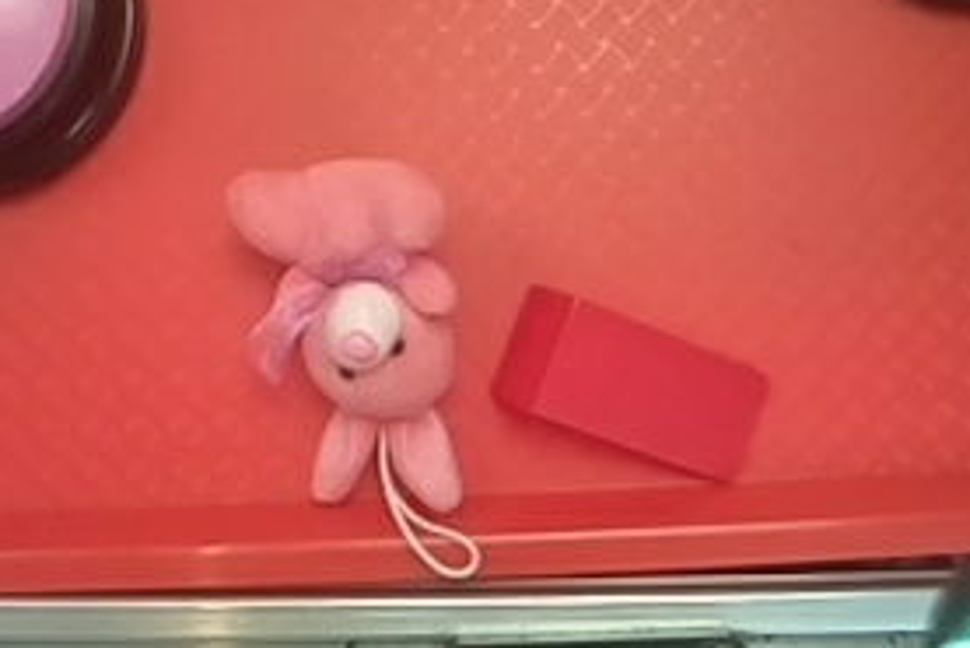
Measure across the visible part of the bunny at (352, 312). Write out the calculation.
Physical span ≈ 7.2 cm
Opposite edges: (330, 161), (373, 455)
Span in pixels = sqrt((373 - 330)^2 + (455 - 161)^2) = 297 px
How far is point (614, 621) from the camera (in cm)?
28.4
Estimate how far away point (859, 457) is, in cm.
29.0
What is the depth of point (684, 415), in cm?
28.1
